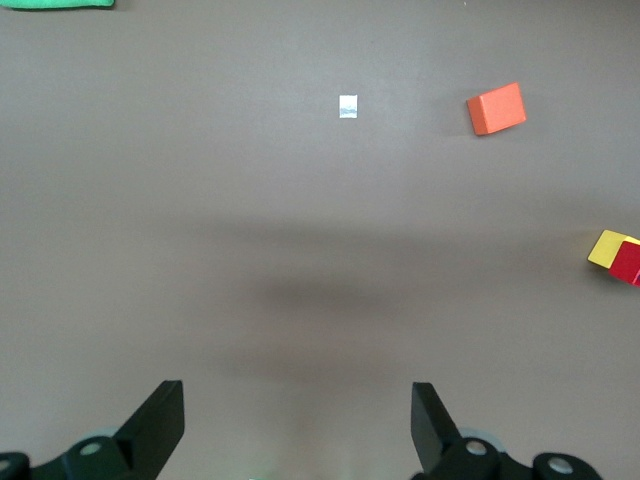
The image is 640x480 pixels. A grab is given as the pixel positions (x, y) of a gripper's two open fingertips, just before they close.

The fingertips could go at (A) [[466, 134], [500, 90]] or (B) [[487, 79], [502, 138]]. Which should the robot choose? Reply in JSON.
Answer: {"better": "B", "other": "finger_hits_object"}

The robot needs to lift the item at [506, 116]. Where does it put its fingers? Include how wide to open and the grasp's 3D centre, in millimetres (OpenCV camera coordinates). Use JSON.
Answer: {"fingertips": [[484, 80], [501, 139]], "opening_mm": 80, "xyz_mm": [223, -176, 505]}

